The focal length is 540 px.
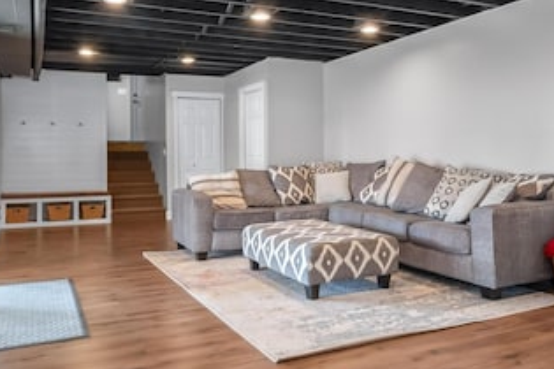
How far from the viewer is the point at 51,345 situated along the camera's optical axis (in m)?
2.93

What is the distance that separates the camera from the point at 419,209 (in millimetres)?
4822

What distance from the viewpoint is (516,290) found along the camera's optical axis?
390cm

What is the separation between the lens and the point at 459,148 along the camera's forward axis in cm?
508

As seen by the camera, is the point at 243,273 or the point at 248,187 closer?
the point at 243,273

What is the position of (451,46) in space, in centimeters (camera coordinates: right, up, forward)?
(170, 135, 515)

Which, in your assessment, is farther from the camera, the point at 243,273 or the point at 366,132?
the point at 366,132

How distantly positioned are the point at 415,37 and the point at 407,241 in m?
2.41

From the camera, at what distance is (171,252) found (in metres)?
5.54

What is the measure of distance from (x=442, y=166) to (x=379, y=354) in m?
2.97

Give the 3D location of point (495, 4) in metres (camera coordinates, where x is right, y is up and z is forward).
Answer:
(1.87, 1.54, 4.50)

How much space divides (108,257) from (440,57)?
383 cm

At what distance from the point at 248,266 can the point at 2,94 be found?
5.23 metres

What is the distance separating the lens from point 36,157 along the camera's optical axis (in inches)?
320

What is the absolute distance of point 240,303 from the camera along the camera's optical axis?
142 inches

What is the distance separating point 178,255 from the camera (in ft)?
17.5

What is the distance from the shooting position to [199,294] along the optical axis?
386 cm

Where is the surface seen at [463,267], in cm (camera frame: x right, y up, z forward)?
(133, -59, 382)

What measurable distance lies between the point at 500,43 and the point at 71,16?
386 centimetres

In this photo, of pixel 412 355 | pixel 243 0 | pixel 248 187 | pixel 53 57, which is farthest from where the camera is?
pixel 53 57

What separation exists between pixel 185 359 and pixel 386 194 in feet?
10.1

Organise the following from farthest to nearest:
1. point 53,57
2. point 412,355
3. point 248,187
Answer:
point 53,57, point 248,187, point 412,355
